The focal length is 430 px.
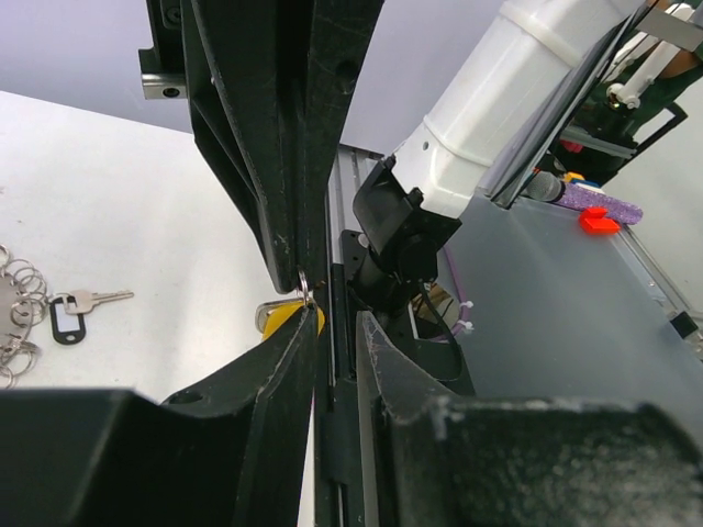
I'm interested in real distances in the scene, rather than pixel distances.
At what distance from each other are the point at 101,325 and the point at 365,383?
33.4 cm

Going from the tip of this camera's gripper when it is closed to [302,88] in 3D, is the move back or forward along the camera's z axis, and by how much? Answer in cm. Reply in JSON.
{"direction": "back", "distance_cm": 1.9}

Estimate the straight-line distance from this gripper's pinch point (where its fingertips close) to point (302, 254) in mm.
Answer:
26

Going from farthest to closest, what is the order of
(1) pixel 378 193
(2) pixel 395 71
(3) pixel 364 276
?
(2) pixel 395 71, (3) pixel 364 276, (1) pixel 378 193

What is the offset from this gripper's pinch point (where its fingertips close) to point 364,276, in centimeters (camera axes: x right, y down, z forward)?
(2.0, -1.0, 28.1)

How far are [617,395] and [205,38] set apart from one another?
1.776 feet

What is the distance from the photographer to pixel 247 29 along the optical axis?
0.368ft

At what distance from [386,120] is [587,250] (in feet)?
1.257

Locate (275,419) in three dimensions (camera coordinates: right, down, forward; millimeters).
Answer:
(-13, 26, 74)

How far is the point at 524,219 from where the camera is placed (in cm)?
69.9

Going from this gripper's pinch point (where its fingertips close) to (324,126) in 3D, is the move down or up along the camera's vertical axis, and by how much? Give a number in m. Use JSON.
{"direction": "up", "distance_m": 0.062}

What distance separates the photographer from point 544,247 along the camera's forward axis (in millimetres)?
657

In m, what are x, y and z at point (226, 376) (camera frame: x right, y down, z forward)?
(-0.025, 0.022, 0.087)

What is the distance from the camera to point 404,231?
0.353 m

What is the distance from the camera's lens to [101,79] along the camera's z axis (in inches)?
22.35

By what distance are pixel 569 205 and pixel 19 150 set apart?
81.0 cm

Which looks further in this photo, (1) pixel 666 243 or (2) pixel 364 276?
(1) pixel 666 243

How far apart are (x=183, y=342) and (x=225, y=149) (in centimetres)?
25.4

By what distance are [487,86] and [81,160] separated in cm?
43.6

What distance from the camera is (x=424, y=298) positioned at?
1.476 feet

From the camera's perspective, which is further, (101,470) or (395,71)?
(395,71)

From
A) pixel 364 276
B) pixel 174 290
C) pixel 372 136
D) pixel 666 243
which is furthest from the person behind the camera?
pixel 666 243

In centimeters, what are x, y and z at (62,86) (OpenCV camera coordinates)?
(-38.3, -24.3, 56.9)

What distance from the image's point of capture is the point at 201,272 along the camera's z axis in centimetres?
42.2

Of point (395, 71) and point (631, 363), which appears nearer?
point (631, 363)

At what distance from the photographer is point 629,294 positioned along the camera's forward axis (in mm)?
639

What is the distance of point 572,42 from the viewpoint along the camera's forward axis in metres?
0.274
